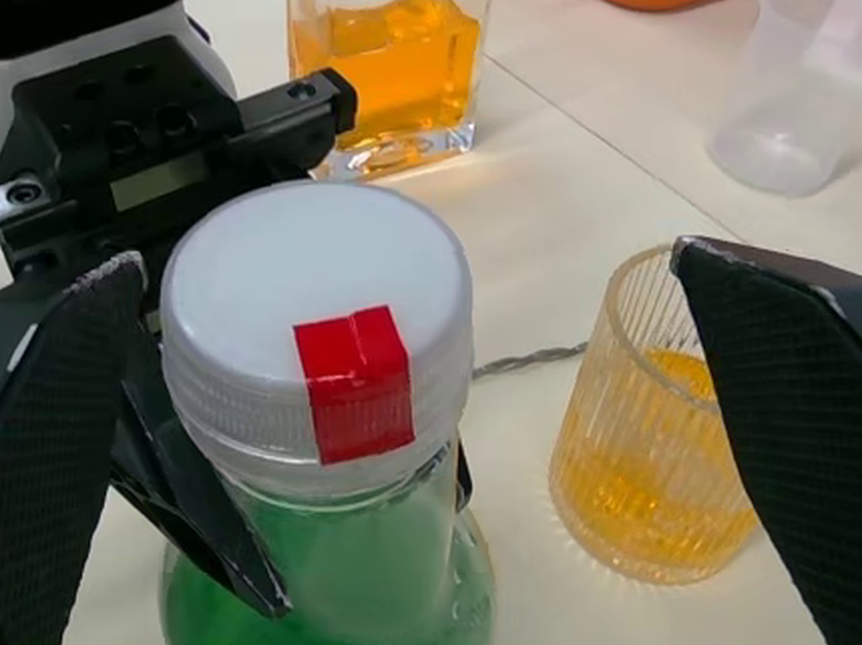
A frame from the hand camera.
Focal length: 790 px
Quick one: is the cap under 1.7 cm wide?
no
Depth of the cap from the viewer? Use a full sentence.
The cap lies at roughly 8.4 cm from the camera.
